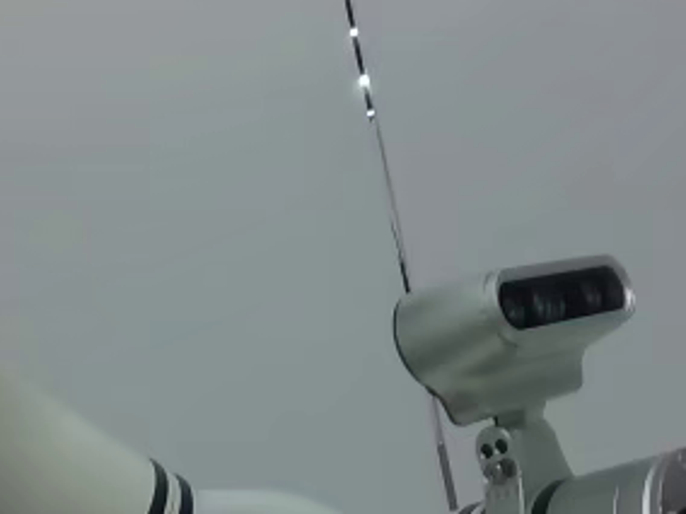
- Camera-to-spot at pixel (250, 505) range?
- 563 millimetres
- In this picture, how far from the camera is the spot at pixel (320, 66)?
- 858 millimetres
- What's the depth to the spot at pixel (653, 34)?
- 876 millimetres
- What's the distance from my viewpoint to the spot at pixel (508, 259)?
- 863 millimetres
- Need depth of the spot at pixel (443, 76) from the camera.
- 865 millimetres
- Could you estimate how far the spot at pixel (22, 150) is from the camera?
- 842 millimetres
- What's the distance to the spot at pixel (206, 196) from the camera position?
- 849 millimetres
